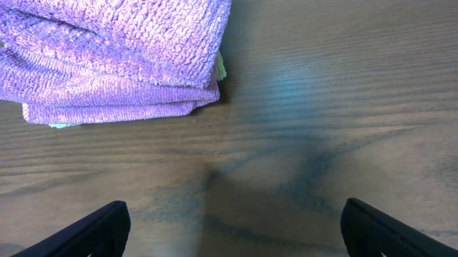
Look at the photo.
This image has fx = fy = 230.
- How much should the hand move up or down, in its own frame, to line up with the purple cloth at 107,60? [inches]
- 1.9 inches up
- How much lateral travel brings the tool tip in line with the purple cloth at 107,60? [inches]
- 3.0 inches left
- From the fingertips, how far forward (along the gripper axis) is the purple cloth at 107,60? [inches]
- around 3.0 inches
